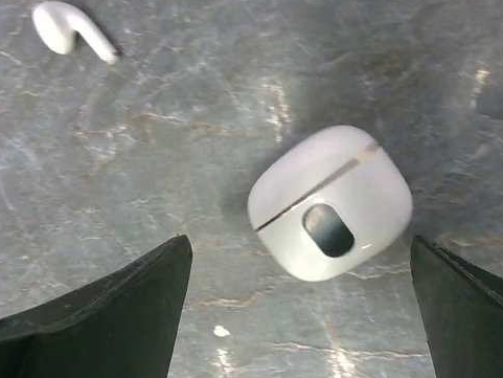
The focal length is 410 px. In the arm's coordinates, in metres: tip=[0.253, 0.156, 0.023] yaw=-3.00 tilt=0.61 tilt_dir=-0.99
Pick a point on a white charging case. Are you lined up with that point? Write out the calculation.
White charging case: pixel (332, 203)
Where the gripper would land if lowered vertically: (300, 246)
Offset right in the image ≈ 0.013 m
Offset up in the image ≈ 0.021 m
Image right, in the arm's axes = (cos(yaw), sin(yaw)) = (cos(-3.00), sin(-3.00)) = (-0.990, -0.141)
Image up, in the arm's axes = (-sin(yaw), cos(yaw)) = (0.141, -0.990)
Move = offset right · image right + offset up · image up = 0.013 · (-0.990, -0.141) + 0.021 · (0.141, -0.990) = (-0.010, -0.023) m
Target = tip + move = (0.253, 0.156) + (-0.010, -0.023) = (0.243, 0.133) m
Distance to move = √((-0.010)² + (-0.023)²) = 0.025 m
Lined up (within 0.02 m)? 0.025 ≥ 0.02, so no
